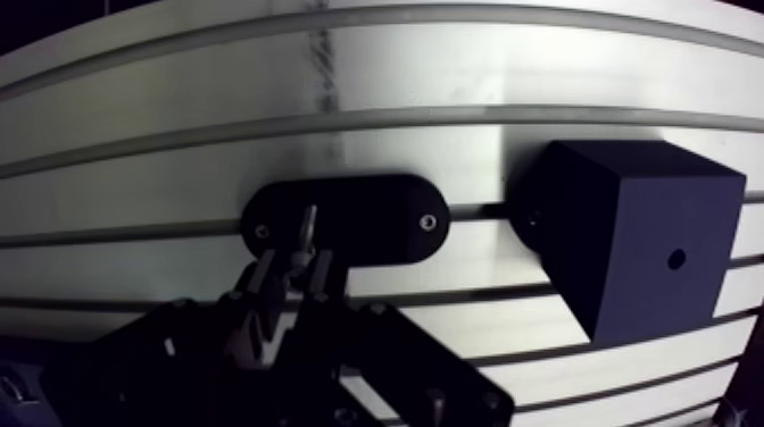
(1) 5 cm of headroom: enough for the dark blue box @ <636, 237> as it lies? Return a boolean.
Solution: false
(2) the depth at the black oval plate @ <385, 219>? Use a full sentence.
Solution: The black oval plate @ <385, 219> sits 20.8 cm from the camera.
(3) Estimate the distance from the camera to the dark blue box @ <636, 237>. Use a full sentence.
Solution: The dark blue box @ <636, 237> is at a depth of 15.0 cm.
